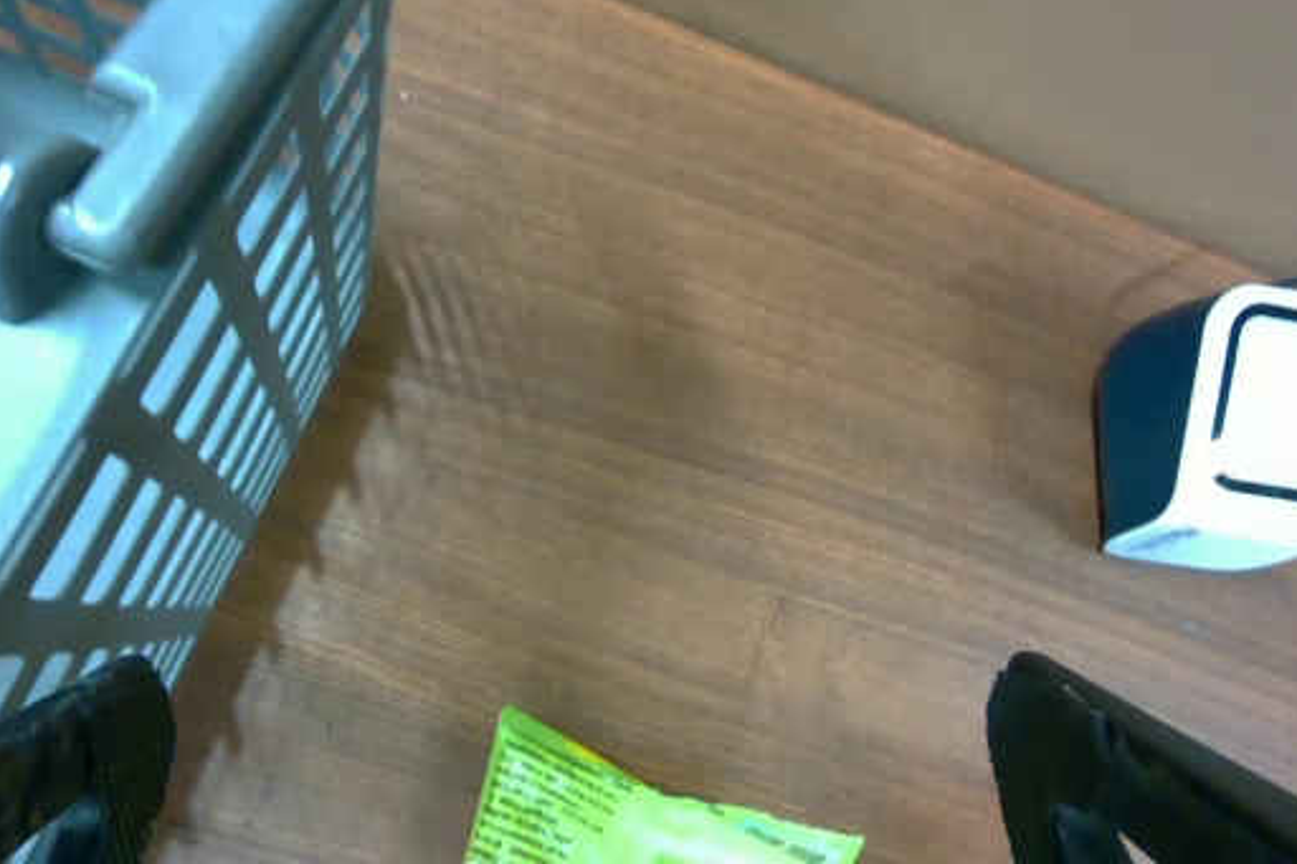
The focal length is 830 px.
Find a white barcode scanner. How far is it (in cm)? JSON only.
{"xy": [1237, 378], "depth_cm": 35.7}
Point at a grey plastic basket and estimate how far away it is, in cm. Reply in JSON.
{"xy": [72, 158], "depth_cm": 11.6}
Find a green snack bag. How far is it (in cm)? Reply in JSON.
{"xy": [568, 812], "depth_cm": 30.9}
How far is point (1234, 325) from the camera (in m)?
0.357
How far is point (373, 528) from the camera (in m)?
0.357
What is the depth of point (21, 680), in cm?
14.6
